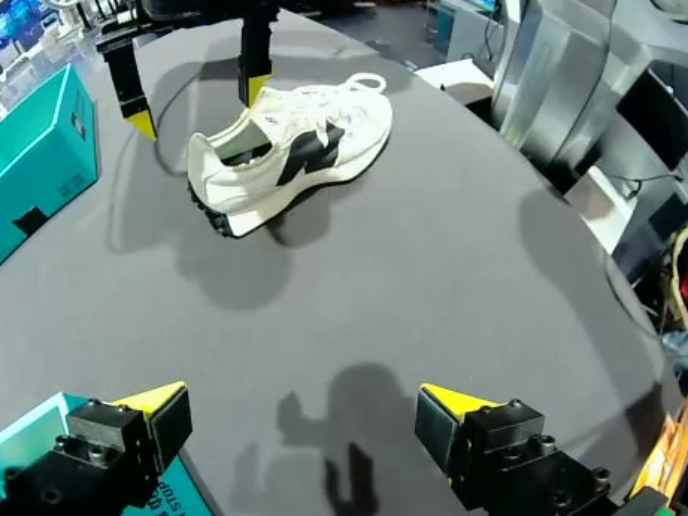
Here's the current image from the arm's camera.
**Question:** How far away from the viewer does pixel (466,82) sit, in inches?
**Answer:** 36 in.

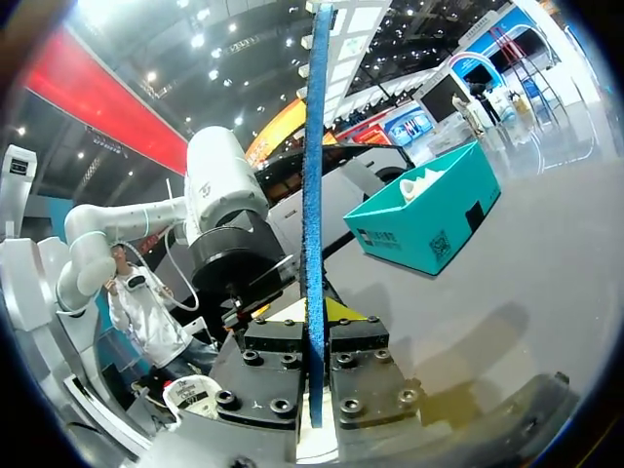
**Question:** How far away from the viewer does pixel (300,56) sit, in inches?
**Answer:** 198 in.

